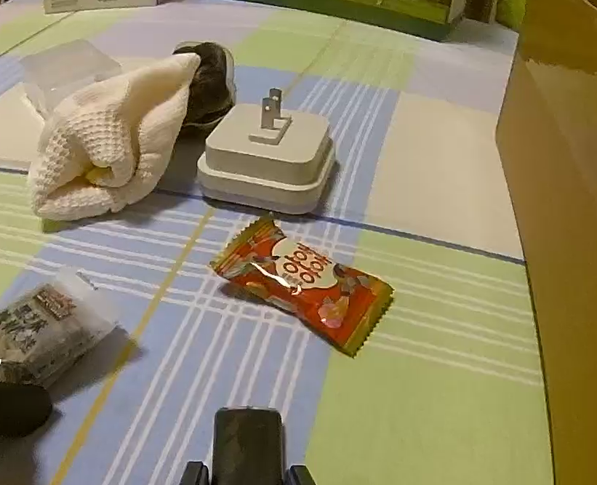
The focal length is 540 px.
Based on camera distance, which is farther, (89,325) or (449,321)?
(449,321)

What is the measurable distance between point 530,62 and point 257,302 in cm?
20.9

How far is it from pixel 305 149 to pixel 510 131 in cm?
14.2

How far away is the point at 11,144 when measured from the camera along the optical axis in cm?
32.2

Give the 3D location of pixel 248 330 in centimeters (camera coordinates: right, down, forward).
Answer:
(-2.0, 3.5, 21.5)

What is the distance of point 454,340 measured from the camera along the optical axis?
220mm

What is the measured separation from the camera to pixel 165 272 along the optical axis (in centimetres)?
23.8

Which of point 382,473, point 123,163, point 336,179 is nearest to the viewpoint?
point 382,473

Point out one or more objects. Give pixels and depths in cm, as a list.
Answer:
- checked cloth (430, 398): 19.6 cm
- packet (30, 333): 17.4 cm
- red candy wrapper (306, 289): 21.7 cm

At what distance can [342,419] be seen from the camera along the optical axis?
0.186 m

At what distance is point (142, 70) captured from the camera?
25.9 centimetres

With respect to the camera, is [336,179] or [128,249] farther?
[336,179]

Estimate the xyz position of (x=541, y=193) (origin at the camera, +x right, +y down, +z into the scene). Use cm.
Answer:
(11.9, -2.8, 24.9)

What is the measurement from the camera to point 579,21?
20.4 cm

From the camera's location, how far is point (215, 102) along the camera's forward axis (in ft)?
1.032

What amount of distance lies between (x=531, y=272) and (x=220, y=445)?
17.4 centimetres

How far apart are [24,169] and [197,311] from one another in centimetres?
16.4

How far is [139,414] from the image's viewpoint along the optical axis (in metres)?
0.180
